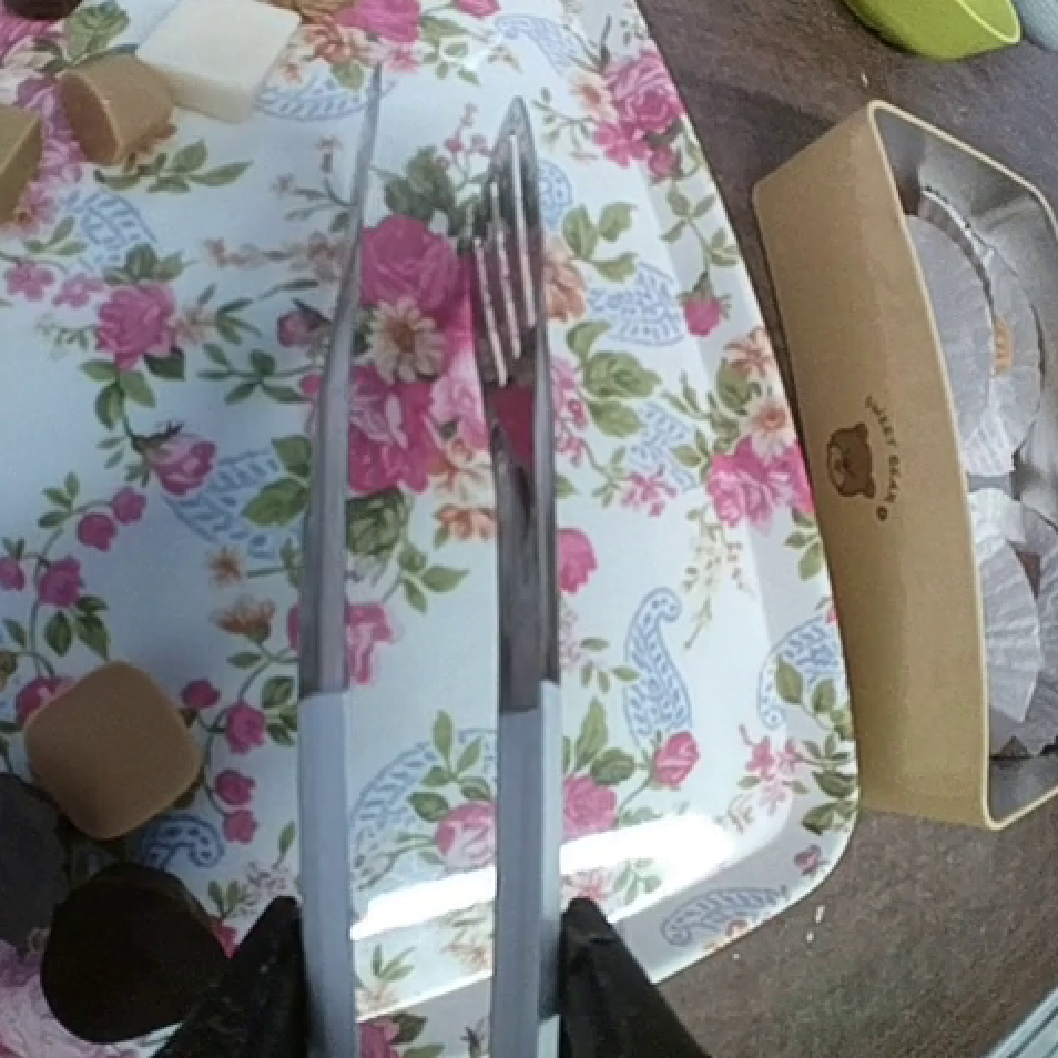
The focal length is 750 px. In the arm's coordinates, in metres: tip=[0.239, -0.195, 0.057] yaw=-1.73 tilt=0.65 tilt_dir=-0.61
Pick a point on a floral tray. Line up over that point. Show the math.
Floral tray: pixel (41, 449)
Spot straight below the gripper: (432, 932)
Error right in the picture ~ -0.063 m
Error up in the picture ~ 0.074 m
Picture right, in the arm's axes = (cos(yaw), sin(yaw)) = (cos(-1.73), sin(-1.73)) = (-0.159, -0.987)
Picture up, in the arm's axes = (-sin(yaw), cos(yaw)) = (0.987, -0.159)
Move = error right * picture right + error up * picture up = -0.063 * (-0.159, -0.987) + 0.074 * (0.987, -0.159) = (0.083, 0.050) m
Goal = tip + move = (0.239, -0.195) + (0.083, 0.050) = (0.322, -0.145) m
Length of the move = sqrt(0.083**2 + 0.050**2) = 0.097 m
Lined up before the move (within 0.02 m)? 0.097 >= 0.02, so no
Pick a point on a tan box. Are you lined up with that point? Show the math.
Tan box: pixel (863, 349)
Spot straight below the gripper: (432, 932)
Error right in the picture ~ 0.121 m
Error up in the picture ~ 0.112 m
Picture right, in the arm's axes = (cos(yaw), sin(yaw)) = (cos(-1.73), sin(-1.73)) = (-0.159, -0.987)
Picture up, in the arm's axes = (-sin(yaw), cos(yaw)) = (0.987, -0.159)
Move = error right * picture right + error up * picture up = 0.121 * (-0.159, -0.987) + 0.112 * (0.987, -0.159) = (0.091, -0.137) m
Goal = tip + move = (0.239, -0.195) + (0.091, -0.137) = (0.330, -0.332) m
Length of the move = sqrt(0.091**2 + (-0.137)**2) = 0.164 m
Lined up (within 0.02 m)? 0.164 >= 0.02, so no
